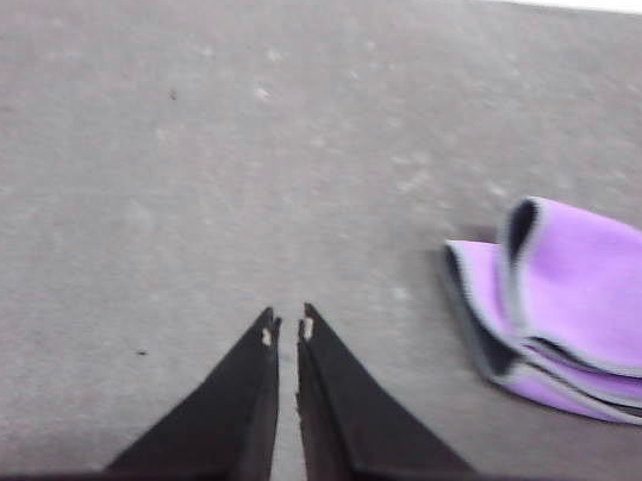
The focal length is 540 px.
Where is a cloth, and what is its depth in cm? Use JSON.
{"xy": [571, 308], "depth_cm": 31.4}
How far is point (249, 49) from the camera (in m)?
0.548
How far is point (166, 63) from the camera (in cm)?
50.5
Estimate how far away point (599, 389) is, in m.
0.276
